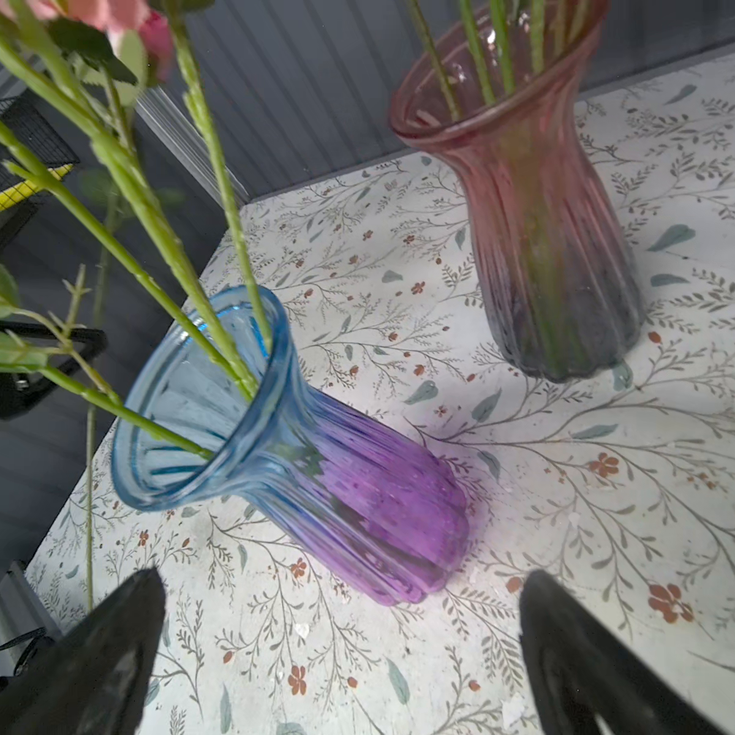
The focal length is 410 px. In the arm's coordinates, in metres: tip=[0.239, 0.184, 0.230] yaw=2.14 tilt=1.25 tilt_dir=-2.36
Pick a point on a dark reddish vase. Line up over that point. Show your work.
Dark reddish vase: at (564, 304)
Spot straight below the gripper: (542, 682)
Offset right in the image ~ 0.084 m
Offset up in the image ~ 0.166 m
Image right, in the arm's axes = (cos(yaw), sin(yaw)) = (cos(2.14), sin(2.14)) = (-0.539, 0.842)
Image up, in the arm's axes = (-sin(yaw), cos(yaw)) = (-0.842, -0.539)
Move = offset right * image right + offset up * image up = 0.084 * (-0.539, 0.842) + 0.166 * (-0.842, -0.539) = (-0.185, -0.019) m
Goal = tip + move = (0.239, 0.184) + (-0.185, -0.019) = (0.054, 0.165) m
Distance to move = sqrt((-0.185)**2 + (-0.019)**2) = 0.186 m
Lined up already (within 0.02 m)? 0.186 >= 0.02, so no
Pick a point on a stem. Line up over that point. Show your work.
Stem: at (441, 75)
Spot straight below the gripper: (542, 682)
Offset right in the image ~ 0.066 m, after correcting for the viewing angle (in raw pixels, the point is left of the landing spot)
Offset up in the image ~ 0.224 m
Image right, in the arm's axes = (cos(yaw), sin(yaw)) = (cos(2.14), sin(2.14)) = (-0.539, 0.842)
Image up, in the arm's axes = (-sin(yaw), cos(yaw)) = (-0.842, -0.539)
Move = offset right * image right + offset up * image up = 0.066 * (-0.539, 0.842) + 0.224 * (-0.842, -0.539) = (-0.224, -0.065) m
Goal = tip + move = (0.239, 0.184) + (-0.224, -0.065) = (0.015, 0.119) m
Distance to move = sqrt((-0.224)**2 + (-0.065)**2) = 0.233 m
Lined up already (within 0.02 m)? 0.233 >= 0.02, so no
